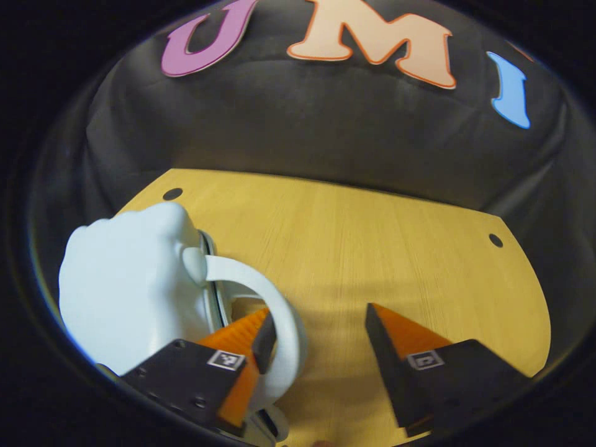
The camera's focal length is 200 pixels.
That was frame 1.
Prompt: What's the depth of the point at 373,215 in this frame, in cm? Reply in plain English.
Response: The range from the camera to the point at 373,215 is 38.4cm.

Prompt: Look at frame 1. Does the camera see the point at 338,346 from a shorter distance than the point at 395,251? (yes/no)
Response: yes

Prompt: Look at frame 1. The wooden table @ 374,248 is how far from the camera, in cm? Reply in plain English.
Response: The camera is separated from the wooden table @ 374,248 by 31.3cm.

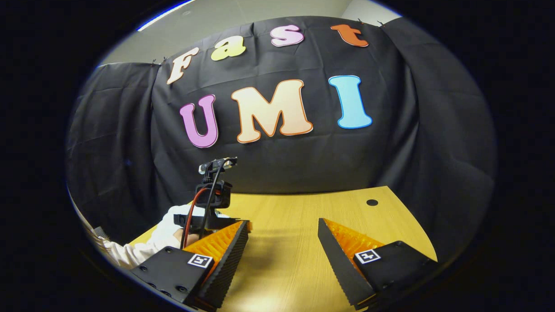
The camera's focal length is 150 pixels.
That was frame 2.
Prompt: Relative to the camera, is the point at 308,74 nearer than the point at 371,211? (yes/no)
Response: no

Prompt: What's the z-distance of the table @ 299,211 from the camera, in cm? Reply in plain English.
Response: Looking through the camera, the table @ 299,211 is about 61.3cm away.

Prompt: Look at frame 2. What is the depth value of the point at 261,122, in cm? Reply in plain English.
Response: The point at 261,122 has a depth from the camera of 71.2cm.

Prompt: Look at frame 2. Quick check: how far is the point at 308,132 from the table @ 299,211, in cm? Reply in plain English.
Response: As the crow flies, the point at 308,132 to the table @ 299,211 is 42.9cm.

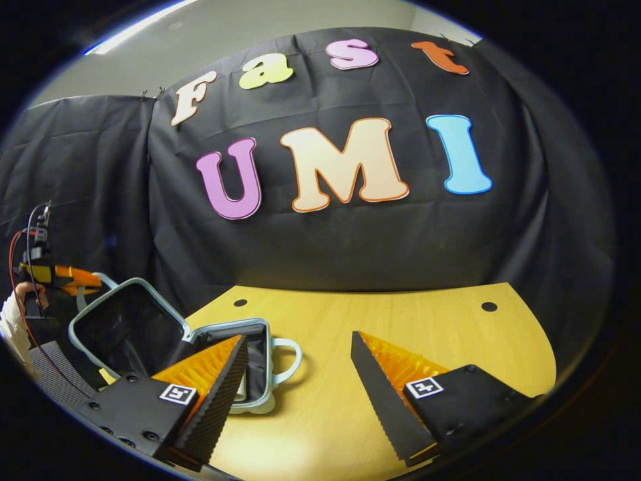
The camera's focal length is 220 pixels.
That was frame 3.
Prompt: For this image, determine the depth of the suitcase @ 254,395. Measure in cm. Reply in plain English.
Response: The camera depth at the suitcase @ 254,395 is 29.3cm.

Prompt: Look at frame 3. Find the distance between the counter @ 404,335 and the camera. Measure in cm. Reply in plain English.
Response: The z-distance from the camera to the counter @ 404,335 is 49.7cm.

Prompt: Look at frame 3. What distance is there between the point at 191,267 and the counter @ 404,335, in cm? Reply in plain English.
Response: The counter @ 404,335 lies at a distance from the point at 191,267 of about 95.9cm.

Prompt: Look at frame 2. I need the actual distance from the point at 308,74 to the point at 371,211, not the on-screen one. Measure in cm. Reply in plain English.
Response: Going straight from the point at 308,74 to the point at 371,211 covers 83.4cm.

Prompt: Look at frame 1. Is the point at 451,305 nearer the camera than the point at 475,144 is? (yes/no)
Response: yes

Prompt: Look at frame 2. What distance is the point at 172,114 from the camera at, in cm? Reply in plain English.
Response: The estimated depth of the point at 172,114 from the camera is 76.1cm.

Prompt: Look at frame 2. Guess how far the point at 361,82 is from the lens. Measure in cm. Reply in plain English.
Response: The point at 361,82 appears at a camera distance of 58.1cm.

